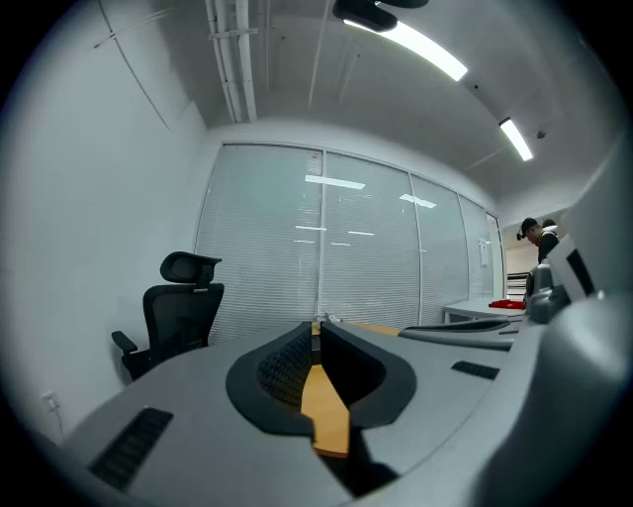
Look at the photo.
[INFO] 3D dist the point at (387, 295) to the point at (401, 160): 1.65 m
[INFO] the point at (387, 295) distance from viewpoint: 1.28 m
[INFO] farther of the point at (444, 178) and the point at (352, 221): the point at (444, 178)
